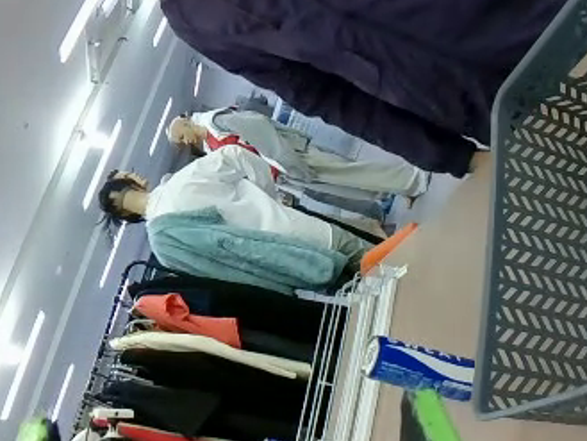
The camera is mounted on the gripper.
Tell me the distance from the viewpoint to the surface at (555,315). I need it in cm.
51.4

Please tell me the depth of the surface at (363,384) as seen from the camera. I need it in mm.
1147

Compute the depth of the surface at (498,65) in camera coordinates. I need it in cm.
74.8

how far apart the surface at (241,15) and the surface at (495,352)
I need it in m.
0.511

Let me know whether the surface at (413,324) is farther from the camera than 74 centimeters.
yes

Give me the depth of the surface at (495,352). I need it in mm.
482

